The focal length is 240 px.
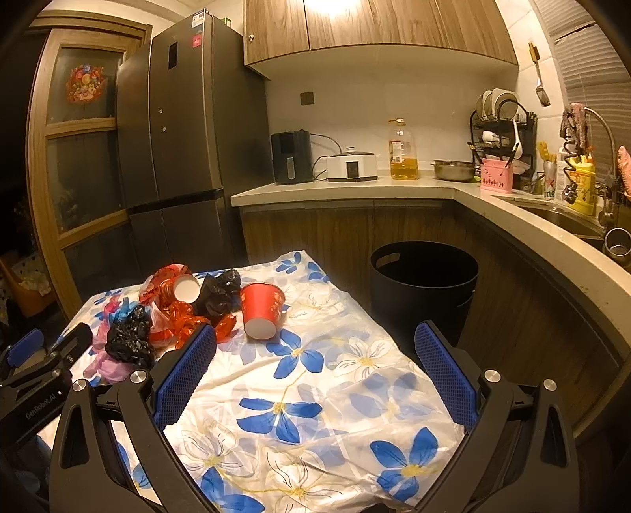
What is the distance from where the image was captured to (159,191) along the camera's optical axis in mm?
997

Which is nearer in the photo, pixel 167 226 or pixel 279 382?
pixel 279 382

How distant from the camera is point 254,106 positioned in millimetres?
1195

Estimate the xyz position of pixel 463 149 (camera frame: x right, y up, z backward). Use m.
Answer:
(0.944, 0.685, -1.216)

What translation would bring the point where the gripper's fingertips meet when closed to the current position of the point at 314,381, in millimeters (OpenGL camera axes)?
(0, -126, -163)

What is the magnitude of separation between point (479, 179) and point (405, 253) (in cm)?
100.1

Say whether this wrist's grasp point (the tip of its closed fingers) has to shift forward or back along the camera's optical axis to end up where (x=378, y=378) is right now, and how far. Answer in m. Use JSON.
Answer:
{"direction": "forward", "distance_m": 0.146}

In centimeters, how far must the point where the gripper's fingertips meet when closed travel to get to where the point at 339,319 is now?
28.4

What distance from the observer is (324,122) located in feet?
4.43

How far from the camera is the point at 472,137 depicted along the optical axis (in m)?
1.15

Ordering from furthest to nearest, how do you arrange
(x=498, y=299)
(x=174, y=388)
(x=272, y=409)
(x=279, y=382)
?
(x=498, y=299)
(x=279, y=382)
(x=272, y=409)
(x=174, y=388)

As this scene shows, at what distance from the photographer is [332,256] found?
108.2 cm

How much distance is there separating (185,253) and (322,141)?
3.368 feet

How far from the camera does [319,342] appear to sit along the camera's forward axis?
14.24 inches

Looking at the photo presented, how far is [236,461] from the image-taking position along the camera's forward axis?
0.632ft

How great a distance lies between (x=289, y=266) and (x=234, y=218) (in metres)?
0.56

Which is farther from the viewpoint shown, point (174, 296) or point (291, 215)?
point (291, 215)

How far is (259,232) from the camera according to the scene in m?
1.12

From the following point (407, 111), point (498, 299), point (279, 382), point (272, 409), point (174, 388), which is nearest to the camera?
point (174, 388)

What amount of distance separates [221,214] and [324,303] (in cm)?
73.3

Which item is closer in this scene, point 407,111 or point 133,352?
point 133,352

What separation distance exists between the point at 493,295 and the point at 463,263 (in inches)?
9.24

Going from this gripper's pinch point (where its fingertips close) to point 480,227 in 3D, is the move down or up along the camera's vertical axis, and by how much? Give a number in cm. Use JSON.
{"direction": "up", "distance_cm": 13.6}

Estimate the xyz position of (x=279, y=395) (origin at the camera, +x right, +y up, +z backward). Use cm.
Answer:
(-4.5, -17.7, -27.7)

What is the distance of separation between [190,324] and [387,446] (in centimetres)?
31.2

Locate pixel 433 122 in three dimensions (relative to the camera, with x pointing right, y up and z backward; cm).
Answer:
(73.4, 83.5, -120.1)

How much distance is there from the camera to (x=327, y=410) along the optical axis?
9.84 inches
